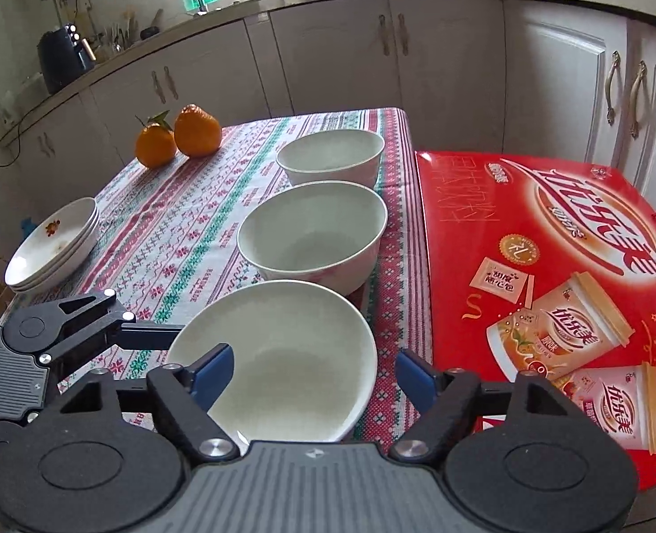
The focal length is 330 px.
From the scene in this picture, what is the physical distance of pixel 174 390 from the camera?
2.98 inches

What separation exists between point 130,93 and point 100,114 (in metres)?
0.205

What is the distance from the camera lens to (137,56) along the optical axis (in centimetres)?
89.2

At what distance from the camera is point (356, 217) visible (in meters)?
0.260

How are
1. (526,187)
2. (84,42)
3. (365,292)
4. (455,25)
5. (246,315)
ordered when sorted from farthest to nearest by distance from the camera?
(84,42)
(455,25)
(526,187)
(365,292)
(246,315)

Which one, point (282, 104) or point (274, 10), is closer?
point (274, 10)

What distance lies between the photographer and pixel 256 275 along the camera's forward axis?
278mm

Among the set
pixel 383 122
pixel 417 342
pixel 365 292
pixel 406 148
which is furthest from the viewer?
pixel 383 122

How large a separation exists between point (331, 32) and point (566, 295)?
39.88 inches

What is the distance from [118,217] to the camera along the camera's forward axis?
420 mm

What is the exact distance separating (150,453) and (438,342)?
0.204m

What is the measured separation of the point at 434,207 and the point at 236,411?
0.267 m

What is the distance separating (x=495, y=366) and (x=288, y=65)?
1.084 meters

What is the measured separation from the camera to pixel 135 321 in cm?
17.6

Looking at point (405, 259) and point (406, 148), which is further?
point (406, 148)

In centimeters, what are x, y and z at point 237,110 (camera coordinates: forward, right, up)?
(108.3, -32.1, 56.7)

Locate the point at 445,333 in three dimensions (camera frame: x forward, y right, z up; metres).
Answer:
(0.223, 0.084, -0.047)

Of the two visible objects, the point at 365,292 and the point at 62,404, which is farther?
the point at 365,292

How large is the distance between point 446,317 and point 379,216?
0.089 m

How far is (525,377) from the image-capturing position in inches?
3.25

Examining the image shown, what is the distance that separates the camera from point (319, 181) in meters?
0.289

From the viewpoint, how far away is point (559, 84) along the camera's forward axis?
1.825 ft

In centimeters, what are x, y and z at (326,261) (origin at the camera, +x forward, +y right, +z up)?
(27.5, -0.1, 0.4)
